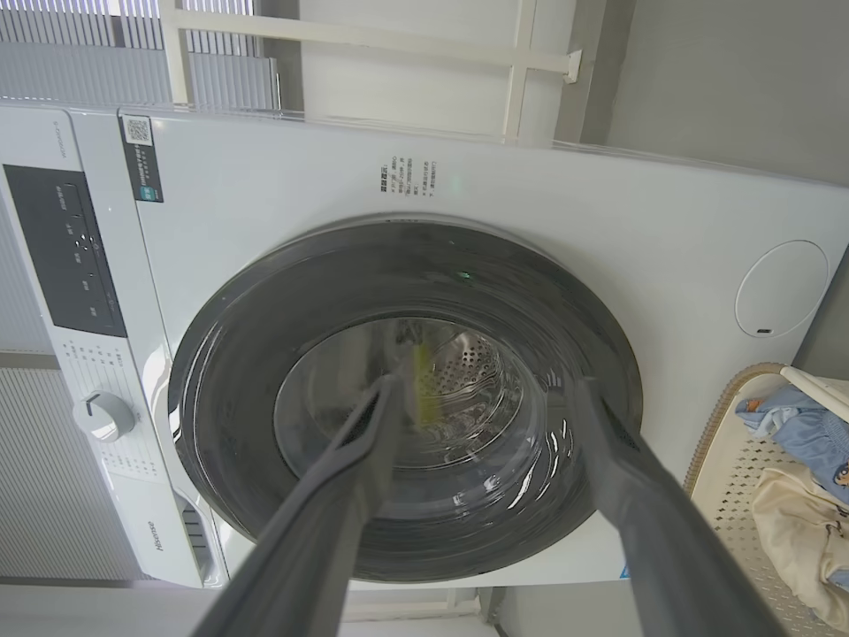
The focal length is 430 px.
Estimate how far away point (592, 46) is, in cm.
97.1
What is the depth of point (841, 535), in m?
0.35
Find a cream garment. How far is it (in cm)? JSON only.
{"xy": [820, 538], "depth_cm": 35.7}
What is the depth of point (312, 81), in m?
1.06
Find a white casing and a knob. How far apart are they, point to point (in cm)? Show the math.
White casing: pixel (659, 226), depth ≈ 39.3 cm
Knob: pixel (105, 418), depth ≈ 39.8 cm
Difference in the image plane ≈ 55.0 cm
Depth difference = 39.8 - 39.3 = 0.5 cm
Total distance = √(difference in the image plane² + depth difference²) = √(55.0² + 0.5²) = 55.0 cm
